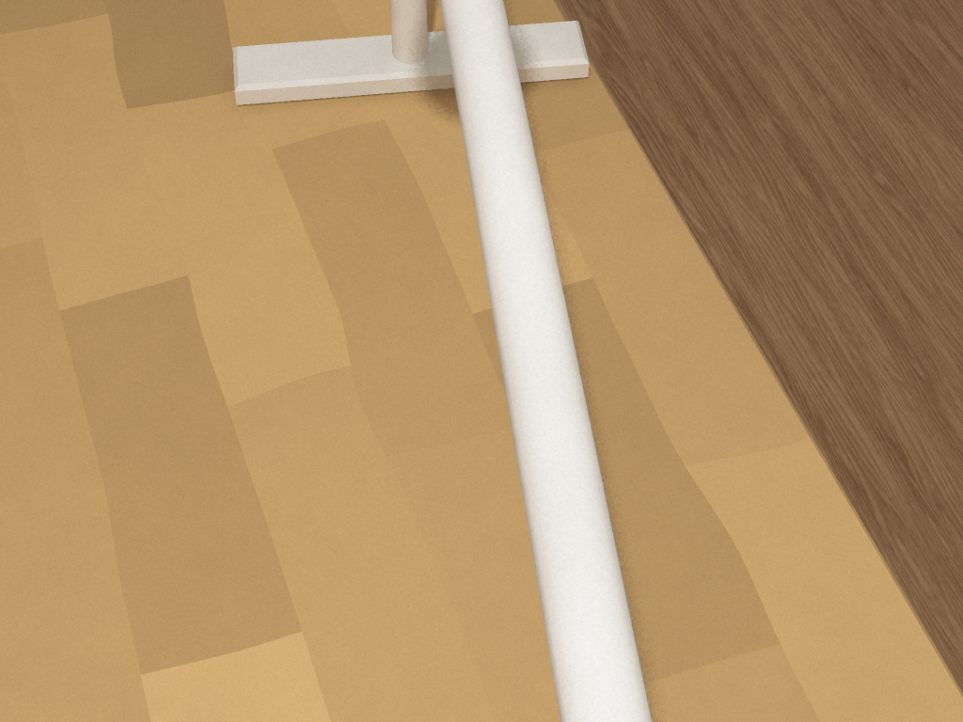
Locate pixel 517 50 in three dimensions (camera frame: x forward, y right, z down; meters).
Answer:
(0.726, 0.016, -0.141)

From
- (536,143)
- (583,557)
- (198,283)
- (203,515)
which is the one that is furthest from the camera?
(536,143)

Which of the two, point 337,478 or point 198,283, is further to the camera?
point 198,283

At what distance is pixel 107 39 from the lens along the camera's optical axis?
74.8 cm

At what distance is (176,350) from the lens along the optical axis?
63.1 centimetres

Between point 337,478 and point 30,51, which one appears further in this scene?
point 30,51

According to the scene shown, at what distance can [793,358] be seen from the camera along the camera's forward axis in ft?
4.847

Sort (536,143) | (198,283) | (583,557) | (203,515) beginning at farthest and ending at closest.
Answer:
(536,143), (198,283), (203,515), (583,557)

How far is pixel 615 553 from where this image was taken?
0.301 meters

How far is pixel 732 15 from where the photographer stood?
1.784 meters

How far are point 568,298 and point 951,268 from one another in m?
0.995

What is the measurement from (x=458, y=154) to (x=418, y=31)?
0.059 metres

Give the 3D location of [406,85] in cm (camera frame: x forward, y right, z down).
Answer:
(72.0, -3.4, -12.5)

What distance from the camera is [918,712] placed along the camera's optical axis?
535 mm

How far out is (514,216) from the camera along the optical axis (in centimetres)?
35.1

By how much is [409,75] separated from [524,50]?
0.054 metres

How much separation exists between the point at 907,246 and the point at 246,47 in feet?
3.249

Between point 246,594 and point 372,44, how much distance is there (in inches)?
11.14

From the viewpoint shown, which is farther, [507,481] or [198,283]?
[198,283]

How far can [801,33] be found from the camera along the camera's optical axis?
1766mm

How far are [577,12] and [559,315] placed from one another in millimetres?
1503

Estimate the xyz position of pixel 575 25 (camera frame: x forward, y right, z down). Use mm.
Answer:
(737, 43, -155)

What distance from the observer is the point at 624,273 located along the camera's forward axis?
2.157 ft
